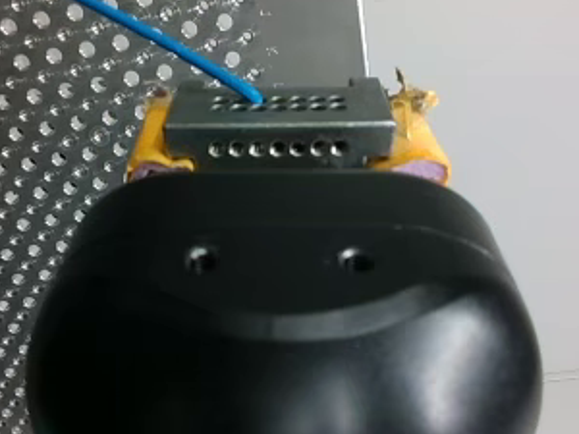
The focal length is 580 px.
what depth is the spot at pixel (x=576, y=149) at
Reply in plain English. Judging by eye, the spot at pixel (x=576, y=149) is 366 millimeters from the camera.
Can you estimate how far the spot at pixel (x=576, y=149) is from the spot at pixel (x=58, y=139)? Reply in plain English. The straight-line distance between the spot at pixel (x=58, y=139) and the spot at pixel (x=576, y=149) is 318 millimeters.
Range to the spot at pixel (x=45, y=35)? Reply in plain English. Seen from the camera, the spot at pixel (x=45, y=35) lies at a depth of 323 millimeters.
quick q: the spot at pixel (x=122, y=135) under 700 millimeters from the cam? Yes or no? Yes
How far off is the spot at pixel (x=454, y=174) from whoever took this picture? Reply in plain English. The z-distance from the camera to the spot at pixel (x=454, y=174) is 372 millimeters.
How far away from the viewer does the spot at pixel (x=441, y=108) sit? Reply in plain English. The spot at pixel (x=441, y=108) is at a depth of 352 millimeters.
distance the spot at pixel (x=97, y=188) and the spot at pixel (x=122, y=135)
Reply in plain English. Straight-line distance, the spot at pixel (x=97, y=188) to the spot at pixel (x=122, y=135): 42 millimeters.
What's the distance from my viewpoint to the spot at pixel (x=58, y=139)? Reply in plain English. Relative to the camera, the spot at pixel (x=58, y=139) sits at a depth of 352 millimeters.
